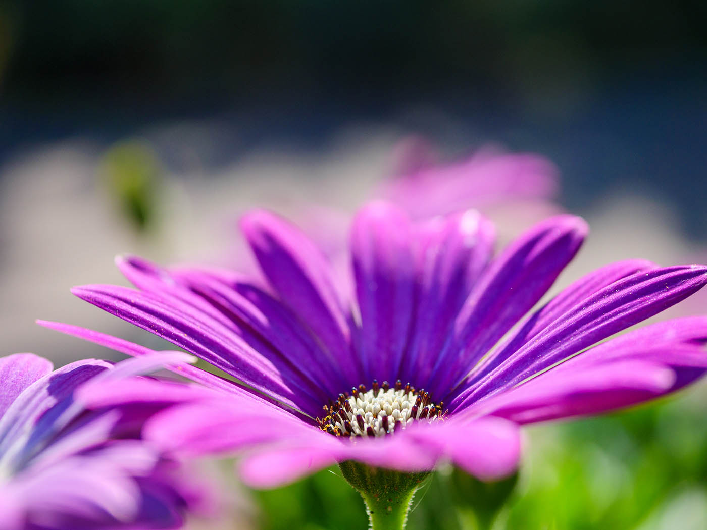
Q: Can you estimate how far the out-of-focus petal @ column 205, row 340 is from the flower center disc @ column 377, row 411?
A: 2.3 cm
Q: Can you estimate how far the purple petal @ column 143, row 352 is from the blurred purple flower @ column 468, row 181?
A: 10.6 cm
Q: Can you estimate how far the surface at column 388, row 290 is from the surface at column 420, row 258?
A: 0.5 cm
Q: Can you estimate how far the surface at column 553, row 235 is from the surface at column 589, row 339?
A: 1.8 cm
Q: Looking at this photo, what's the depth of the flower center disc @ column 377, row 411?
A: 12.3 cm
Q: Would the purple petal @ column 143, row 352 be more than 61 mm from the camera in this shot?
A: yes
